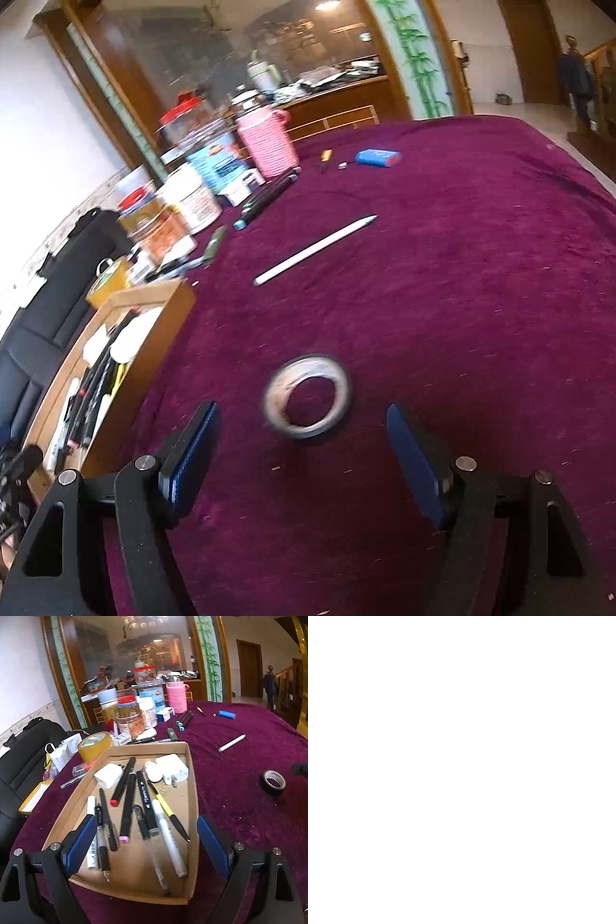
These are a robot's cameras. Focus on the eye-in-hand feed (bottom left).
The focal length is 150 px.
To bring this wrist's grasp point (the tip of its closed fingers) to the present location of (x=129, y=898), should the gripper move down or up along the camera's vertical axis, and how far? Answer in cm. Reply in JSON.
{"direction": "down", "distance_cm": 8.0}

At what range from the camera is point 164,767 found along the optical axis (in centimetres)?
27.2

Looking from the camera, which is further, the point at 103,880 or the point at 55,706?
the point at 55,706

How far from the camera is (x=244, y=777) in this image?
25.4cm

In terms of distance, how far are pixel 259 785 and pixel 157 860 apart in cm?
22.8

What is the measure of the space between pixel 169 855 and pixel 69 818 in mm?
178

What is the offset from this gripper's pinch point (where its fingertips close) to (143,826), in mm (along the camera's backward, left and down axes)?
(-65, 8, 40)

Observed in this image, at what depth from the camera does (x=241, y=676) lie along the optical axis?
10.825 feet

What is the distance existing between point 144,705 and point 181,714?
19.8cm

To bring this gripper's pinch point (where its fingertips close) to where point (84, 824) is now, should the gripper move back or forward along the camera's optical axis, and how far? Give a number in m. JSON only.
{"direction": "back", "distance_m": 0.040}

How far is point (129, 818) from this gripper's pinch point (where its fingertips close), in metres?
0.090

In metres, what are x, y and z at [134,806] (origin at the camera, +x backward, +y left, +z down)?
(-0.227, 0.031, 0.058)

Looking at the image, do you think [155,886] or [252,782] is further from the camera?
[252,782]

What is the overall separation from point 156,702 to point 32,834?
0.587m

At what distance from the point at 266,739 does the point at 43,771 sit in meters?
1.381

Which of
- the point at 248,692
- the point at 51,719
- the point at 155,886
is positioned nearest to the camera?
the point at 155,886

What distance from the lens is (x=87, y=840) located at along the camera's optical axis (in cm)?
8.4

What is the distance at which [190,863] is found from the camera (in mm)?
140

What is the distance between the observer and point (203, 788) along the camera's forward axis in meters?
0.253

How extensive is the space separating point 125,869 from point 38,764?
119.2 centimetres

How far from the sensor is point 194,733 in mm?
426

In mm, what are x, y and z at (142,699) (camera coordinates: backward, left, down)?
(-480, 38, -254)

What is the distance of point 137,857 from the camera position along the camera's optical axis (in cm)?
16.5

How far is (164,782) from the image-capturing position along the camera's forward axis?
10.76 inches

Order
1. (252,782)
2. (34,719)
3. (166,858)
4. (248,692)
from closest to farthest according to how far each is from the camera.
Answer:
(166,858), (252,782), (34,719), (248,692)

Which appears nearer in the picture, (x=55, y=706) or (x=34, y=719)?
(x=34, y=719)

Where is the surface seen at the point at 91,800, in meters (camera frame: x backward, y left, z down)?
(-0.250, 0.117, 0.057)
